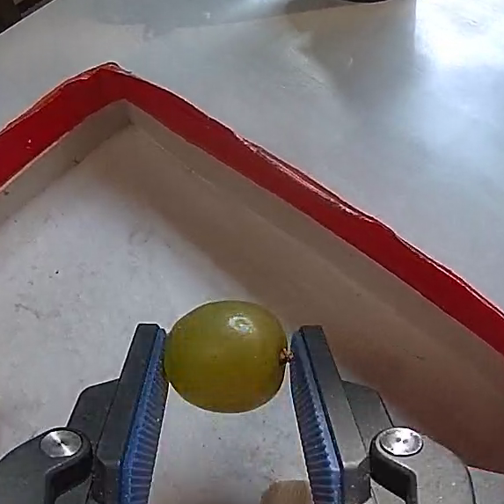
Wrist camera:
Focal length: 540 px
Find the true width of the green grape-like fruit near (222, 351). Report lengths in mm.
About 26 mm
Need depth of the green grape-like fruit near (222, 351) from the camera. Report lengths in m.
About 0.109 m
